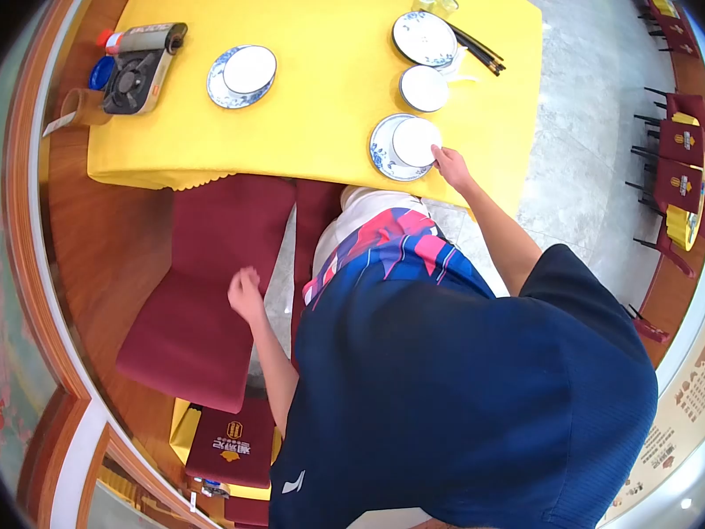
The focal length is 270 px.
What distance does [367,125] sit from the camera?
557mm

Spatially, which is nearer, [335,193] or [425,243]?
[425,243]

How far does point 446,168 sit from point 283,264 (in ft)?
3.771

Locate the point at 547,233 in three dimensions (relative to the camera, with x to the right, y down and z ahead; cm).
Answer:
(145.9, -24.0, 163.7)

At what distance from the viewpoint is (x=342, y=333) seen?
292mm

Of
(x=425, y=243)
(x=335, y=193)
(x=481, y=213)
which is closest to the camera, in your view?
(x=425, y=243)

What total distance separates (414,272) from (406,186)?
32.9cm

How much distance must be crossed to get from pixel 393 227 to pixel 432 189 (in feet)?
0.747

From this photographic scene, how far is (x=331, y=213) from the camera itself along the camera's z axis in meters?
0.897

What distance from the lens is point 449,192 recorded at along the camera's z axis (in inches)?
25.86

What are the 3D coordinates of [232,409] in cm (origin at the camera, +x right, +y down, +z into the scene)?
(-33.2, 39.3, 61.0)

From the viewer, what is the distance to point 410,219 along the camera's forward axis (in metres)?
0.495

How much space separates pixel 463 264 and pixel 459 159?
28.2 centimetres

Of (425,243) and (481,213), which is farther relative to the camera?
(481,213)

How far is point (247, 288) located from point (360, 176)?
1.163 feet

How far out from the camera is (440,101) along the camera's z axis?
509mm

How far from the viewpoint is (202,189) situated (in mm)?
840

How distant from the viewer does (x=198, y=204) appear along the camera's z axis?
2.776 ft

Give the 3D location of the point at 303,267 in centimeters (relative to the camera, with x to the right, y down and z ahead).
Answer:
(-17.7, 1.0, 97.2)

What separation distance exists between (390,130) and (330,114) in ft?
0.462

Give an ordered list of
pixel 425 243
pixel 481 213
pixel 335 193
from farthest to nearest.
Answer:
pixel 335 193 > pixel 481 213 > pixel 425 243

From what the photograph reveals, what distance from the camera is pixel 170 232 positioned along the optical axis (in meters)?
0.906
